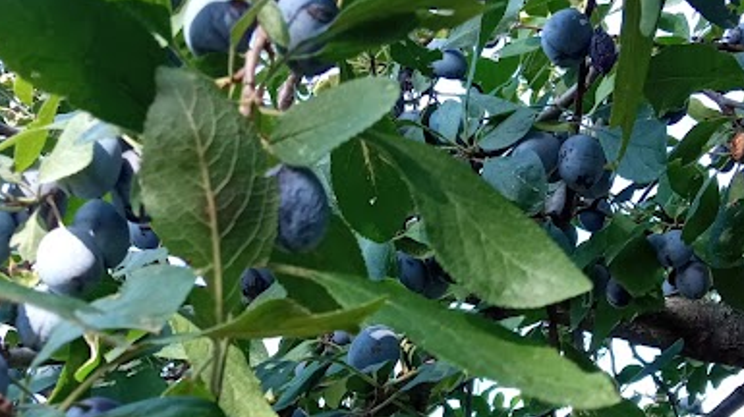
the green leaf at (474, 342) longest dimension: 8.9cm.
